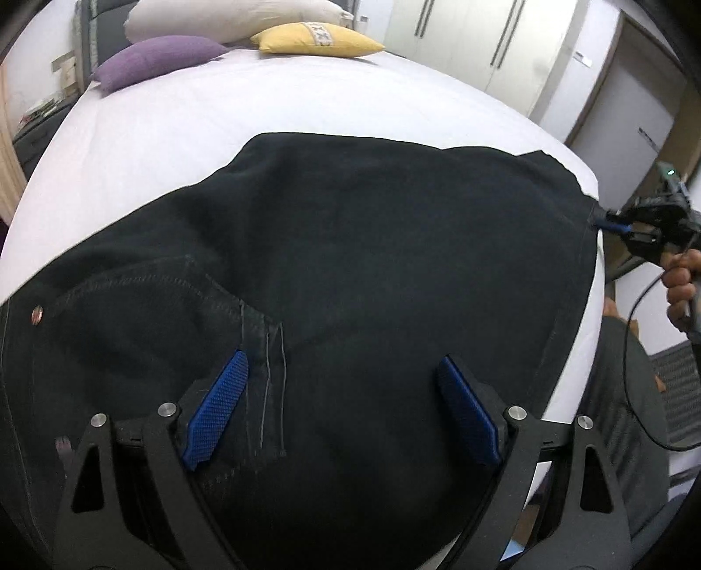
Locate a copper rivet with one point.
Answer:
[38, 312]

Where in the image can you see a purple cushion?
(153, 59)

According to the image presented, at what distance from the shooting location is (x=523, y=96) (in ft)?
4.367

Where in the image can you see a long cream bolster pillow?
(231, 17)

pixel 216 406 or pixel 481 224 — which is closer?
pixel 216 406

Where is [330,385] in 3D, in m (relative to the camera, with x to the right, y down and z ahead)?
(-0.007, 0.040, 0.106)

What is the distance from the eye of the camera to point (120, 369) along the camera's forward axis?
87 millimetres

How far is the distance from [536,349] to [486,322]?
0.125 ft

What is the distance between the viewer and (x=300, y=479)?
0.085 m

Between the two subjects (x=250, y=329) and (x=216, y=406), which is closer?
(x=216, y=406)

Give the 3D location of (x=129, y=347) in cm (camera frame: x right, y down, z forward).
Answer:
(-9.8, 2.7, 9.2)

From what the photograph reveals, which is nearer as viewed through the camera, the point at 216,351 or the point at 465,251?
the point at 216,351

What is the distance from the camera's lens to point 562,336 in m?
0.131

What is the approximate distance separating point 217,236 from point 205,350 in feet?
0.201

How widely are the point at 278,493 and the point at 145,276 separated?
0.117 meters

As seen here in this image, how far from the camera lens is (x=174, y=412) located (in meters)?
0.064

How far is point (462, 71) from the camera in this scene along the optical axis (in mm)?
1596

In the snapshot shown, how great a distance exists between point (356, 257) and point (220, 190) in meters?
0.091

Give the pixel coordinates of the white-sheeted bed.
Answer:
(306, 101)

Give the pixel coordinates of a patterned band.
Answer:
(316, 39)

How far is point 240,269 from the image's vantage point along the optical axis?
12.6 cm

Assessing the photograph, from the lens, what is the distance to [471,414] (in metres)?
0.078
